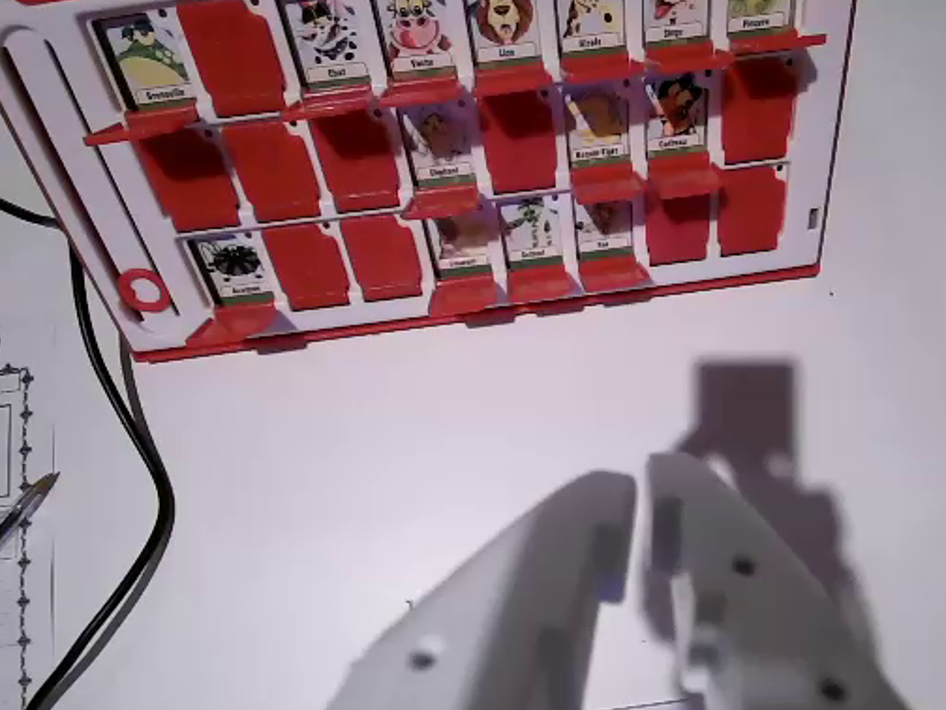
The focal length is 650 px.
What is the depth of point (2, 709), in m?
0.267
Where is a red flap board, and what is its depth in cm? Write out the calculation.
Pixel: (793, 188)
Edges: (42, 169), (834, 169)
Size in pixels = 834 - 42 = 792 px
Physical size ≈ 30.4 cm
Distance from the camera = focal length · physical size / size in pixels = 650 · 30.4 / 792 = 24.9 cm
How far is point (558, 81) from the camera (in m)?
0.239
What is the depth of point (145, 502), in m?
0.285
